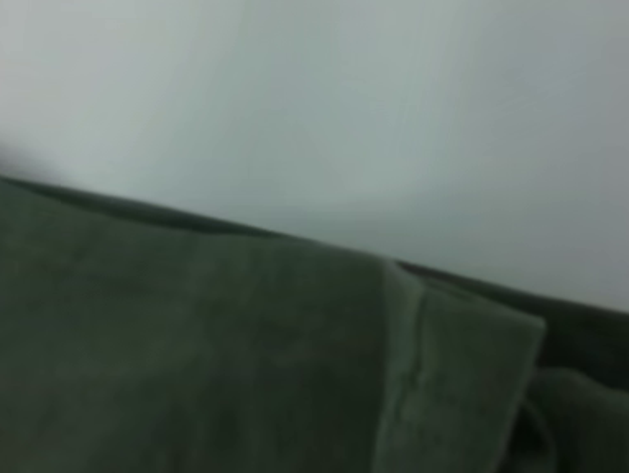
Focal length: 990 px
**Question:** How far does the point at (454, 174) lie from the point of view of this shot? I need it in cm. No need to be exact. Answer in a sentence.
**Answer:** In this image, the depth of the point at (454, 174) is roughly 23cm.

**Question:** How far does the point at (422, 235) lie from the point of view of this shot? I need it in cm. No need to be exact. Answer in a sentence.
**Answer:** In this image, the depth of the point at (422, 235) is roughly 23cm.

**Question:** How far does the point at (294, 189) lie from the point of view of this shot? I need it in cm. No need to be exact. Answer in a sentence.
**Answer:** In this image, the depth of the point at (294, 189) is roughly 25cm.

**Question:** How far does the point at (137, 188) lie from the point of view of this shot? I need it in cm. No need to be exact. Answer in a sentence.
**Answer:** In this image, the depth of the point at (137, 188) is roughly 28cm.

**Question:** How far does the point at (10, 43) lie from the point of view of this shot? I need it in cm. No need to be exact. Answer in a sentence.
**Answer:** In this image, the depth of the point at (10, 43) is roughly 32cm.

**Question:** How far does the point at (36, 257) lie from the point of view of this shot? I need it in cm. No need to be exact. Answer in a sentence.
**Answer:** In this image, the depth of the point at (36, 257) is roughly 29cm.

